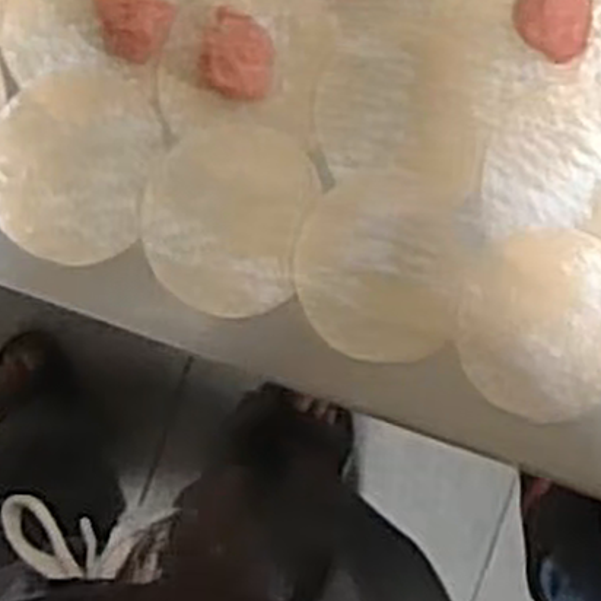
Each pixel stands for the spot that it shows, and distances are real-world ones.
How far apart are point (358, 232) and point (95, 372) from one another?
81.1 centimetres

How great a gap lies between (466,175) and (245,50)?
0.115m

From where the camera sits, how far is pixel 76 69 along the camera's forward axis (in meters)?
0.515

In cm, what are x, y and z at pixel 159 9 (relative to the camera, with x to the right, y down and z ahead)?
(-6.1, -12.6, 49.7)

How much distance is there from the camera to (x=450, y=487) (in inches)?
52.54

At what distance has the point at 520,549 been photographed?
4.346 ft

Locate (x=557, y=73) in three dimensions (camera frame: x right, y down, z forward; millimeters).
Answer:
(115, -102, 526)

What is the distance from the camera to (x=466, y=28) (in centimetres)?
52.6

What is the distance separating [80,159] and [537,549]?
913 millimetres

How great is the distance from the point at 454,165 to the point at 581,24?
3.25 inches

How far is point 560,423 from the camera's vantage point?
53.1 cm

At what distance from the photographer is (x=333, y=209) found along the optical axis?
0.522 m

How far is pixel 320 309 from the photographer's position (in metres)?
0.523

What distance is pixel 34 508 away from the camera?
0.463 metres

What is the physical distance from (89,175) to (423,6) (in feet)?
0.555

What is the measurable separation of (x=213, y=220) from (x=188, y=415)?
816mm

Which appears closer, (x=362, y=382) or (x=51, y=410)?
(x=362, y=382)

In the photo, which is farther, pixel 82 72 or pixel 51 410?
pixel 51 410

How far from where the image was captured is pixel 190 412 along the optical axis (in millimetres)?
1313

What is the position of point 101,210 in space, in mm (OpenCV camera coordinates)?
(-90, -41, 517)

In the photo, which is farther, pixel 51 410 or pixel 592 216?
pixel 51 410
